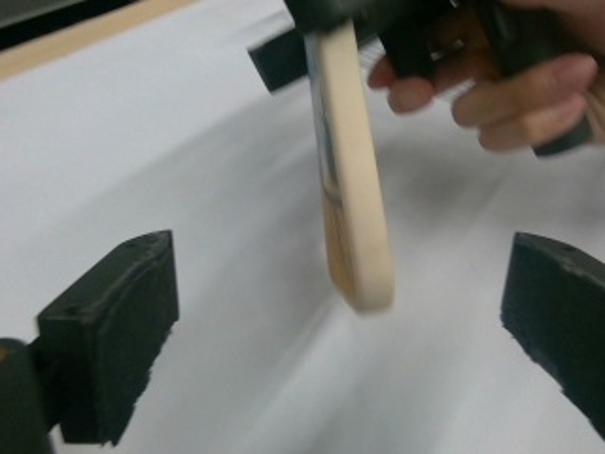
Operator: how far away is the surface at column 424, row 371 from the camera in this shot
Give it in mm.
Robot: 184 millimeters
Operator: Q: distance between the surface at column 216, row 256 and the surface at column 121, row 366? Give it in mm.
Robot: 152 millimeters
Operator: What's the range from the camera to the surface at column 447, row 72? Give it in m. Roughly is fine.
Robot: 0.21 meters
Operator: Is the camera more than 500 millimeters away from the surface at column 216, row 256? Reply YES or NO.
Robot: NO
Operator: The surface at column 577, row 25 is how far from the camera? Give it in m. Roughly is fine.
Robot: 0.17 meters
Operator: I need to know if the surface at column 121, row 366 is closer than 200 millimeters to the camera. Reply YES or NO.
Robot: YES
